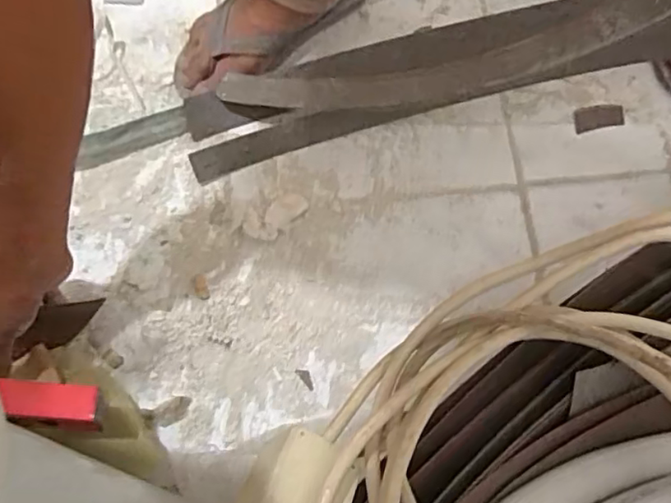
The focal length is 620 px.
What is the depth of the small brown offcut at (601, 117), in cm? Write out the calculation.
Opposite edges: (573, 123), (624, 112)
Real size ~ 5.6 cm
Apparent size = sqrt((624 - 573)**2 + (123 - 112)**2) = 52 px
Depth = focal length * real size / apparent size = 620 * 5.6 / 52 = 66.8 cm
